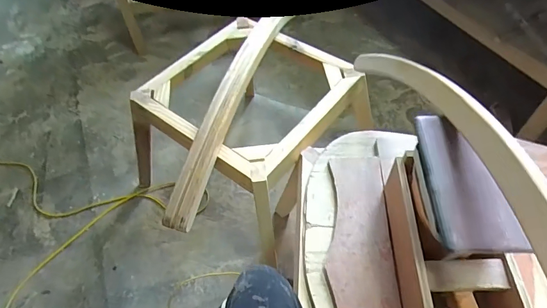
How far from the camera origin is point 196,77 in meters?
1.638

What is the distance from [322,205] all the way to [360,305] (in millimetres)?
199

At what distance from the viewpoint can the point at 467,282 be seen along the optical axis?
0.503 metres

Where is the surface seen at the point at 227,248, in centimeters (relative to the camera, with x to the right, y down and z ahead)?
(-14.3, 28.9, 111.0)

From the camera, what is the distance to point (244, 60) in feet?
2.990

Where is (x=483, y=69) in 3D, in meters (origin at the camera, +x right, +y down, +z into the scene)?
(0.799, -0.321, 1.372)

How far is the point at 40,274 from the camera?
3.530ft

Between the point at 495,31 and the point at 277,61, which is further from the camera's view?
the point at 277,61

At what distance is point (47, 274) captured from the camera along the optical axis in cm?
108.5

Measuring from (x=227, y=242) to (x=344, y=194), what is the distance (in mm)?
540

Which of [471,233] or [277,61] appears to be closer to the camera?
[471,233]

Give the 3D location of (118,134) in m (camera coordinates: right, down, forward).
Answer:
(-0.638, -0.080, 1.479)

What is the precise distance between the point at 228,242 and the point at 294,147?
0.449m

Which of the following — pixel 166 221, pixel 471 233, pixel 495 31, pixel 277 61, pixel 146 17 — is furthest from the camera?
pixel 146 17

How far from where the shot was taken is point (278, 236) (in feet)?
3.653

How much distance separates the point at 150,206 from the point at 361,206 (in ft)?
2.570

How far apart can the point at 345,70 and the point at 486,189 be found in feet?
1.869

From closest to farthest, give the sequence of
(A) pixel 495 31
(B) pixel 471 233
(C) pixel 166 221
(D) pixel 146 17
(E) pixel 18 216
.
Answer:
(B) pixel 471 233 → (C) pixel 166 221 → (A) pixel 495 31 → (E) pixel 18 216 → (D) pixel 146 17

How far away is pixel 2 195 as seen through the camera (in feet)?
4.357

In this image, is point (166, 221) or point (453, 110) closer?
point (453, 110)

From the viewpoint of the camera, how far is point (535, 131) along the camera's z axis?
117.3 centimetres

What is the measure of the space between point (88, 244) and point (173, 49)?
1.060 meters

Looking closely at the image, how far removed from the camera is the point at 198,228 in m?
1.124
